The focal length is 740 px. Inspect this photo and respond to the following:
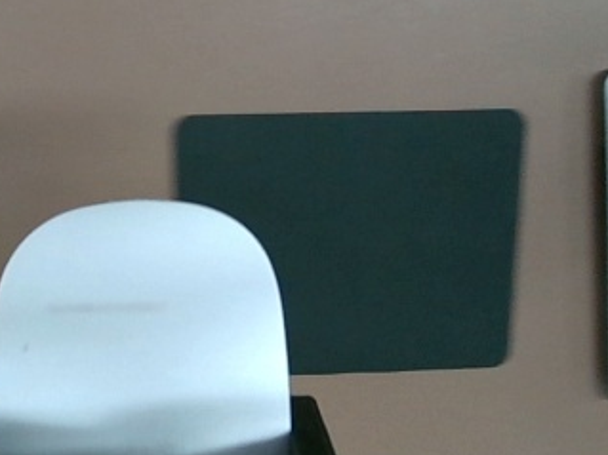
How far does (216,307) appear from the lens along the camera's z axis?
0.473 feet

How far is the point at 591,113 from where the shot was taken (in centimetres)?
45.9

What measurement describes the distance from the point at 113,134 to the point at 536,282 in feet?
0.89

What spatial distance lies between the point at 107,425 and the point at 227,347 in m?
0.03

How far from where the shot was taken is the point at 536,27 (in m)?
0.44

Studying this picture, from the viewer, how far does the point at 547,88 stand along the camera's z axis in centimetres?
44.9

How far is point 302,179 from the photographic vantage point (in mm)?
434

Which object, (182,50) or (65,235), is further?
(182,50)

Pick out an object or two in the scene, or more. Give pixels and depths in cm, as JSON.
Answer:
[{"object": "mouse", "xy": [138, 343], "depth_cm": 13.9}]

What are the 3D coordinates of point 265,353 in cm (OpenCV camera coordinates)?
(-0.8, 2.4, 14.5)

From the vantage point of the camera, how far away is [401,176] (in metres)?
0.45

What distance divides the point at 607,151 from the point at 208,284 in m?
0.38

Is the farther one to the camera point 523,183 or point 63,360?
point 523,183

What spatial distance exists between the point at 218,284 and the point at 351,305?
1.053ft

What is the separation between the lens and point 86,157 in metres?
0.41

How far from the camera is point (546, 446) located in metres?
0.52

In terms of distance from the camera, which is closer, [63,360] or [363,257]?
[63,360]

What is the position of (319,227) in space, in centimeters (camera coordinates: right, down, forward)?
(0.8, -0.1, 44.4)
